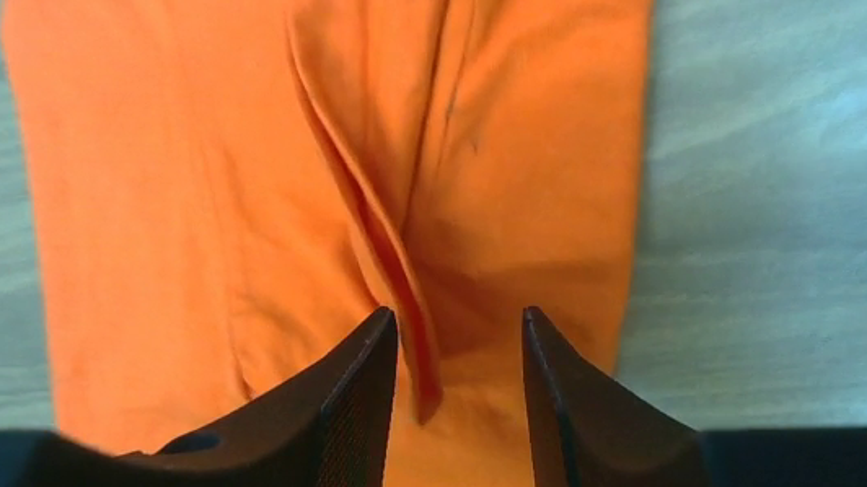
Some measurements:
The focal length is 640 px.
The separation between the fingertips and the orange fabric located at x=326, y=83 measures 2.9 inches.
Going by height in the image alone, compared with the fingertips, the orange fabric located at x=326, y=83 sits higher.
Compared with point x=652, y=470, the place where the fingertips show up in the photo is higher.
